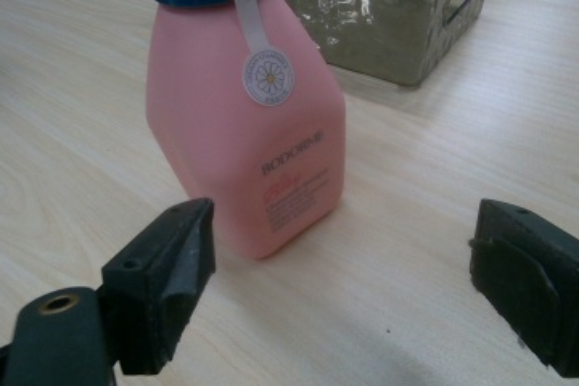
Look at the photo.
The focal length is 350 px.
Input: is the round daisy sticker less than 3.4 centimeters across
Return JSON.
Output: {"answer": true}
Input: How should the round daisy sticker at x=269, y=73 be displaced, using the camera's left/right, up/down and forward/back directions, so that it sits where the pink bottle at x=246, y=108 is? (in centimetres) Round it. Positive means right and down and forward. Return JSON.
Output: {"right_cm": -1, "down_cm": 1, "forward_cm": 0}
